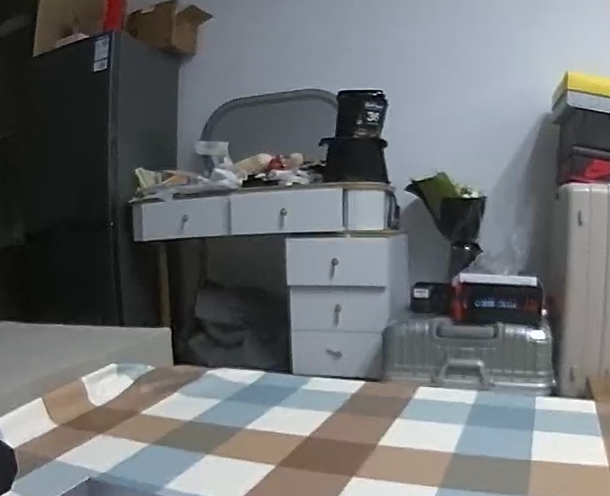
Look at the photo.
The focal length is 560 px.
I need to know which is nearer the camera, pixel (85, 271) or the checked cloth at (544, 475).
The checked cloth at (544, 475).
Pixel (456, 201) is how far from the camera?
1.84 meters.
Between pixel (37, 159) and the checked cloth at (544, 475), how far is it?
2.30 meters.
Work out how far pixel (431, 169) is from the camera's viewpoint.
2.10 meters.
